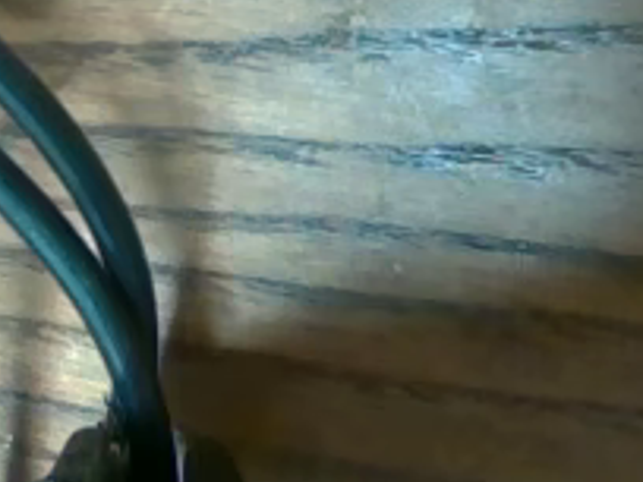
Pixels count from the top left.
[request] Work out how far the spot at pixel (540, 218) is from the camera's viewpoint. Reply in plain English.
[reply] Depth: 0.093 meters.
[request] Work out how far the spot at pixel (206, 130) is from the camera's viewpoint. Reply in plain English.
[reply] Depth: 0.100 meters.
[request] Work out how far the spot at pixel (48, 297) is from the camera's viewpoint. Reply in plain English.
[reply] Depth: 0.110 meters.
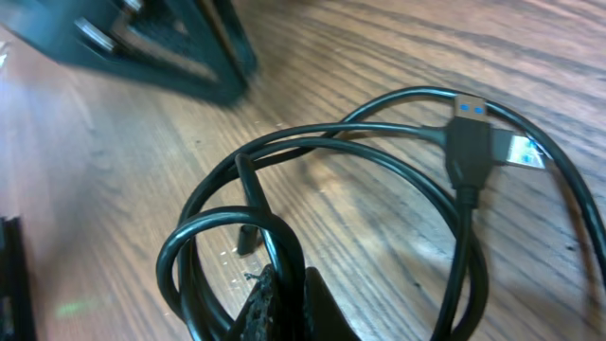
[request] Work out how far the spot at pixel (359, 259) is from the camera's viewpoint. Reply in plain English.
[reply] Depth: 0.159 meters.
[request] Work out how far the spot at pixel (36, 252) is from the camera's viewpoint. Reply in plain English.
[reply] Depth: 0.380 meters.
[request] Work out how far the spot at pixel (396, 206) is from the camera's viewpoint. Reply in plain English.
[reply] Depth: 0.153 meters.
